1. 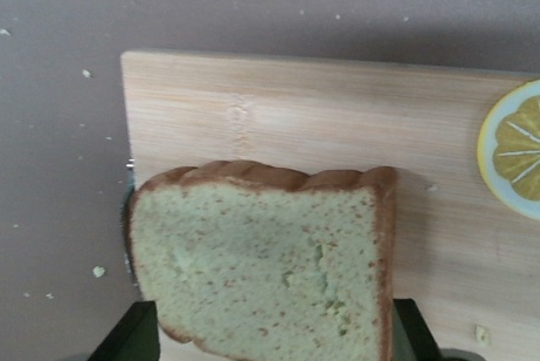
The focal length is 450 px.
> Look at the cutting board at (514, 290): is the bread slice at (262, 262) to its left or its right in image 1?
left
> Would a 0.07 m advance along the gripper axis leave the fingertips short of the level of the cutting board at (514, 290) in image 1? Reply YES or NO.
NO
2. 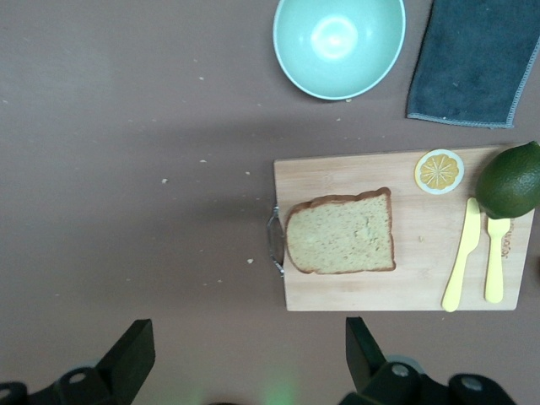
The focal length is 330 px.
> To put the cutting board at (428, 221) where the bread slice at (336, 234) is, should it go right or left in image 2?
left
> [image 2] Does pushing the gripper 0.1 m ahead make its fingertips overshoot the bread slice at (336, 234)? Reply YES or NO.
NO
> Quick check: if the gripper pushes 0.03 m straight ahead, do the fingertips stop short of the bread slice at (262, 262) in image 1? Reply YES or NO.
YES
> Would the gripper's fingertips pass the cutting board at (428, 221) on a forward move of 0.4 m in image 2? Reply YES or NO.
YES
